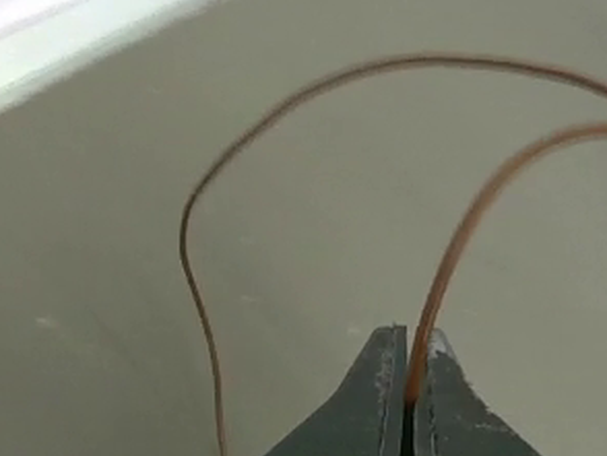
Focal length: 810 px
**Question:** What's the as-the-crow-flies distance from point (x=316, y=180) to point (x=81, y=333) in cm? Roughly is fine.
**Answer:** About 11 centimetres.

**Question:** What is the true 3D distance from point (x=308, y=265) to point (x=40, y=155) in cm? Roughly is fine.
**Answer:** About 10 centimetres.

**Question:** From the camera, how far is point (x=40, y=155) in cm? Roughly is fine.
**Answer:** About 30 centimetres.

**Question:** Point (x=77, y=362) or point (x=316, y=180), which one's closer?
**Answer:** Point (x=77, y=362).

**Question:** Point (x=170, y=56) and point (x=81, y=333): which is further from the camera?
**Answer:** Point (x=170, y=56).

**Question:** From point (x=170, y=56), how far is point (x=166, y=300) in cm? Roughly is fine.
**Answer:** About 11 centimetres.

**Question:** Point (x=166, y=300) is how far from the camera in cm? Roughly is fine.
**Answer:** About 28 centimetres.

